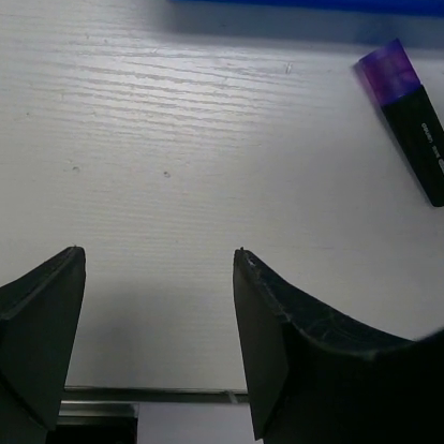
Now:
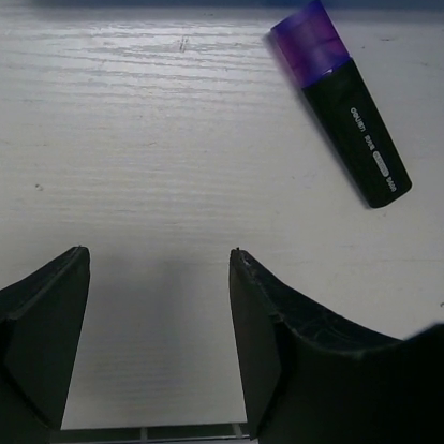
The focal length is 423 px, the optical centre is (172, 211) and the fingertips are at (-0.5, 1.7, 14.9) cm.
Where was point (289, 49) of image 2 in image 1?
[373, 76]
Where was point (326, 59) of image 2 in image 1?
[402, 85]
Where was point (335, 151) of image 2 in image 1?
[405, 158]
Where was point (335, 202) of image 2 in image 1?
[403, 200]
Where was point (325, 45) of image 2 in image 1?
[402, 74]
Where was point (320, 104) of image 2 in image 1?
[395, 120]
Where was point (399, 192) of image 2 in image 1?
out of view
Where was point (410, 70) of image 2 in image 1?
out of view
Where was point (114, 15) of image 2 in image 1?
[236, 43]
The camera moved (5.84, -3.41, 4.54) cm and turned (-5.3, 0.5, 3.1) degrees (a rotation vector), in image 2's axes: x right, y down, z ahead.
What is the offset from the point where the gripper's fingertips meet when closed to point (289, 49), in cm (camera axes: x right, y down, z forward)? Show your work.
Same point in image 1: (373, 76)
Lens distortion: small
With the camera's turn undone = (373, 76) rotated by (5.3, -0.5, -3.1) degrees = (367, 21)
Parallax in x = 367 - 289 = 78 px
Pixels from centre = 367 - 172 = 195 px
Depth = (focal length × move right - pixels from centre × move ahead) / parallax = (423 × 5.84 - 195 × 4.54) / 78 = (2470.32 - 885.3) / 78 = 1585.02 / 78 = 20.3 cm
Right of the camera = (x - centre x) × depth / focal length = (289 - 172) × 20.3 / 423 = 5.6 cm
Down from the camera = (y - centre y) × depth / focal length = (49 - 211) × 20.3 / 423 = -7.8 cm
Offset = (right, down, depth) - fingertips = (5.6, -7.8, 20.3) - (-0.5, 1.7, 14.9) = (6.1, -9.5, 5.4) cm
Between the fingers? no
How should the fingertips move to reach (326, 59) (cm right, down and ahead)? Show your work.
Same point in image 1: (402, 85)
Lens distortion: small
With the camera's turn undone = (402, 85) rotated by (5.3, -0.5, -3.1) degrees = (397, 29)
Parallax in x = 397 - 326 = 71 px
Pixels from centre = 397 - 172 = 225 px
Depth = (focal length × move right - pixels from centre × move ahead) / parallax = (423 × 5.84 - 225 × 4.54) / 71 = (2470.32 - 1021.5) / 71 = 1448.82 / 71 = 20.4 cm
Right of the camera = (x - centre x) × depth / focal length = (326 - 172) × 20.4 / 423 = 7.4 cm
Down from the camera = (y - centre y) × depth / focal length = (59 - 211) × 20.4 / 423 = -7.3 cm
Offset = (right, down, depth) - fingertips = (7.4, -7.3, 20.4) - (-0.5, 1.7, 14.9) = (7.9, -9.0, 5.5) cm
Between the fingers? no
